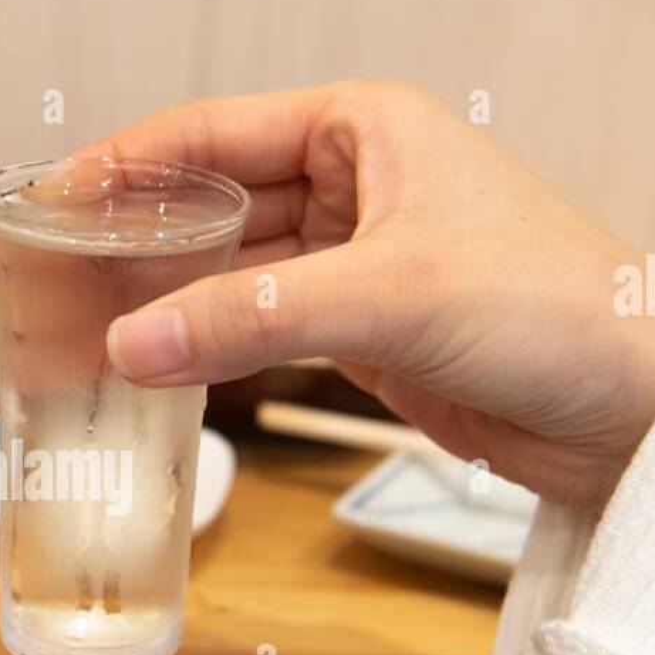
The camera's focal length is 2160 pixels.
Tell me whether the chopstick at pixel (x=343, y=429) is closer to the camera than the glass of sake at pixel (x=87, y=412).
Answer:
nope
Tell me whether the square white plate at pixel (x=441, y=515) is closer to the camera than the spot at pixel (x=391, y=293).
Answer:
nope
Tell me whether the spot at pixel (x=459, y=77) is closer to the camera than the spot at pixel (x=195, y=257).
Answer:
nope
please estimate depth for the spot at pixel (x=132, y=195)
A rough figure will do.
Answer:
approx. 19 in
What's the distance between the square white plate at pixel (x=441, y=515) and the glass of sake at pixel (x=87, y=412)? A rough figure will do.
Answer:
approx. 7 in
